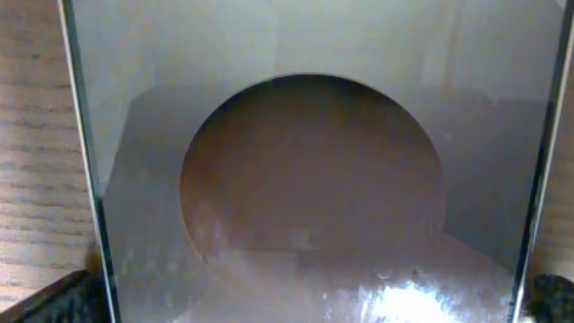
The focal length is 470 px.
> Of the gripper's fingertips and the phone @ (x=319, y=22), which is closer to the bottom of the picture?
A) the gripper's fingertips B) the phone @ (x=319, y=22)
A) the gripper's fingertips
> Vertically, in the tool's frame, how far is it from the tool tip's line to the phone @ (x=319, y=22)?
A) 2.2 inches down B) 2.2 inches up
B) 2.2 inches up
